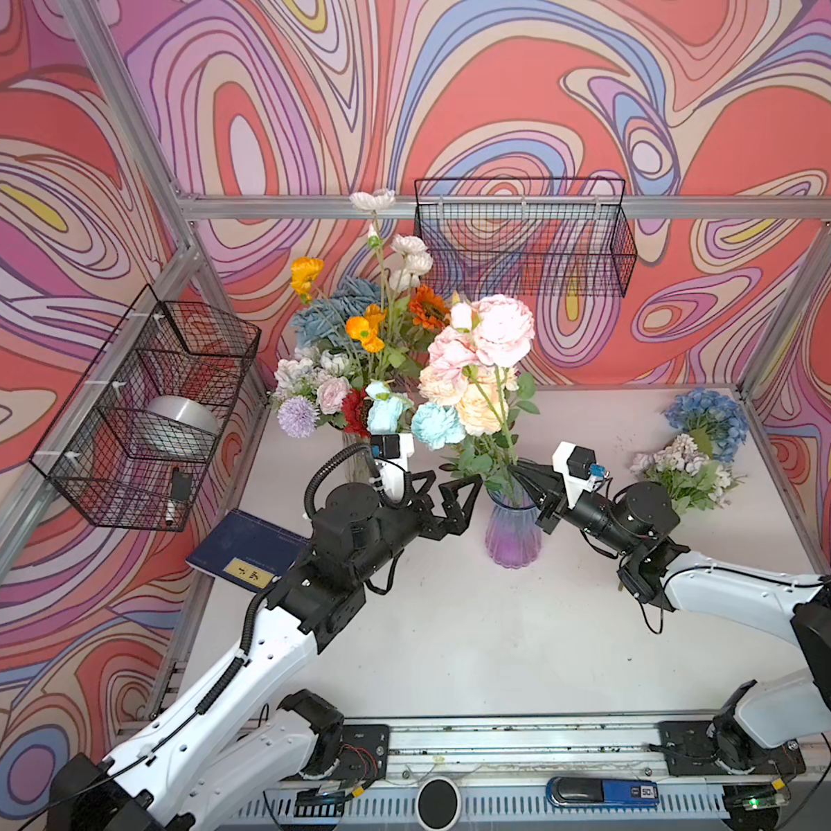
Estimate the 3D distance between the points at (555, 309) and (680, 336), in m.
0.306
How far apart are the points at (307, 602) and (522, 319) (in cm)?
37.1
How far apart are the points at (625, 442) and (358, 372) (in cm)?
62.4
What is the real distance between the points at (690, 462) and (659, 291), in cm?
37.8
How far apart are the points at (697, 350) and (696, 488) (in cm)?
40.9
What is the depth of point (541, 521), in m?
0.717
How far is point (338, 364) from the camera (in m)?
0.825
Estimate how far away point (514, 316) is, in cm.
51.3
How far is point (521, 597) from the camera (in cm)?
91.8
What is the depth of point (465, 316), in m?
0.484
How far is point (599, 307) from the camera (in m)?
1.126
